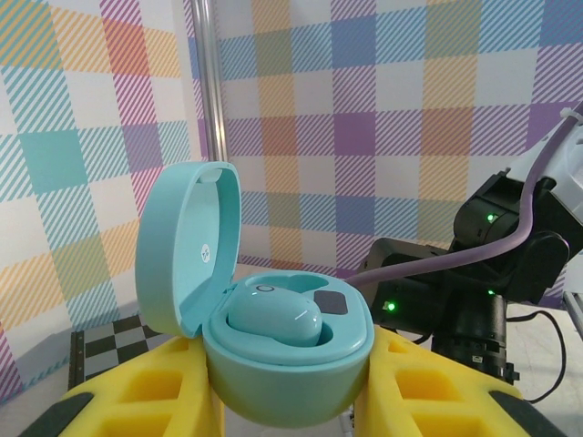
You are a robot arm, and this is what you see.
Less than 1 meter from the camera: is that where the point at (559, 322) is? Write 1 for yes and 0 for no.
1
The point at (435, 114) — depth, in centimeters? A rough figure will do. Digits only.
67
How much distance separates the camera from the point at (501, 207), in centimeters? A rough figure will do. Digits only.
27
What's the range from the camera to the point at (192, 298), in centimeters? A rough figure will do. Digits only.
9
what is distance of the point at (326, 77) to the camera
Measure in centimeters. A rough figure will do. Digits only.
74
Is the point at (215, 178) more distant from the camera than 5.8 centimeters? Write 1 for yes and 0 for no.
1
